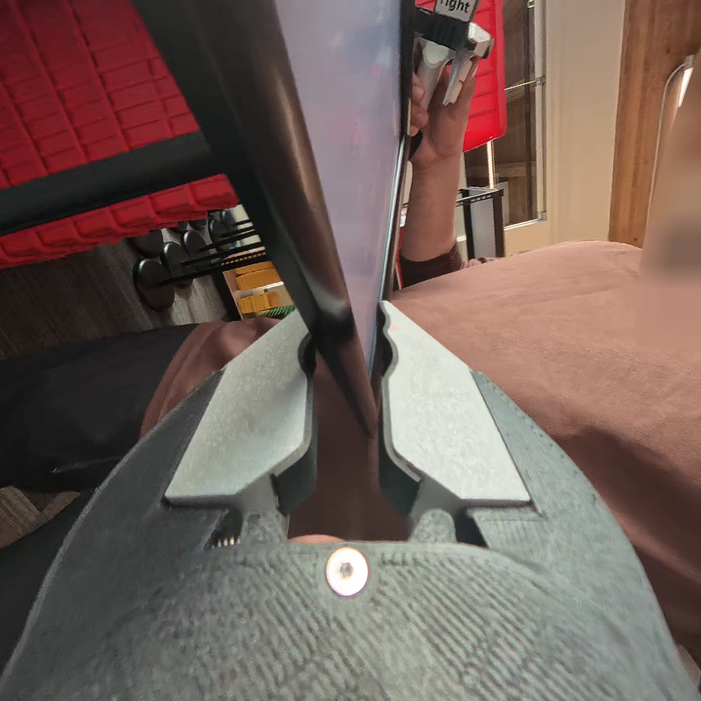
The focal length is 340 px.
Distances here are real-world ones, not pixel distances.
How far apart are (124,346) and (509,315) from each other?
45.5 cm

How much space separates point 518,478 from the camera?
6.8 centimetres

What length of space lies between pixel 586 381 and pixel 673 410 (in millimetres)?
48

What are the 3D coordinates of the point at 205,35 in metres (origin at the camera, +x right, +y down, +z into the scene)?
(-0.018, -0.040, 0.041)

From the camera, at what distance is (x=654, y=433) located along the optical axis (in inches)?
8.34

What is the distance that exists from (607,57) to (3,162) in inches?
127.42

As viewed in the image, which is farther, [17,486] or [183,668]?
[17,486]

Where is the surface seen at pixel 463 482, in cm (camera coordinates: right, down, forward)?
(2.2, 2.6, 6.7)

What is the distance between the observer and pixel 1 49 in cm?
61.1

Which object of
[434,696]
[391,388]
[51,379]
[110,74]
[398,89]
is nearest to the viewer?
[434,696]

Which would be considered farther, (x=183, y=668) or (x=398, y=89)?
(x=398, y=89)

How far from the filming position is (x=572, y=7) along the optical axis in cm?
205.2

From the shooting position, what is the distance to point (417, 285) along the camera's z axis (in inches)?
16.48

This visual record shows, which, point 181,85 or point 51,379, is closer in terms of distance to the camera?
point 181,85

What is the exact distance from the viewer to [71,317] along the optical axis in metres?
1.111

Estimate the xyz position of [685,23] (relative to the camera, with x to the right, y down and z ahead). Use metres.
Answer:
(2.118, -2.069, 2.039)

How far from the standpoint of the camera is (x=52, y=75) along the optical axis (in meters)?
0.627

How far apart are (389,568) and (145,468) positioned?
0.051 m

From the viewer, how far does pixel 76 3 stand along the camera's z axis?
582mm

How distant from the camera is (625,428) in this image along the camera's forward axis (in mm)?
218

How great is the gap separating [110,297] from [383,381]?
152.9cm

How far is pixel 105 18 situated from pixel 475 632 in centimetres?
96.1

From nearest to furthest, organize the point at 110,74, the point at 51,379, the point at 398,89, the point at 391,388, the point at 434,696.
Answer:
1. the point at 434,696
2. the point at 391,388
3. the point at 398,89
4. the point at 51,379
5. the point at 110,74
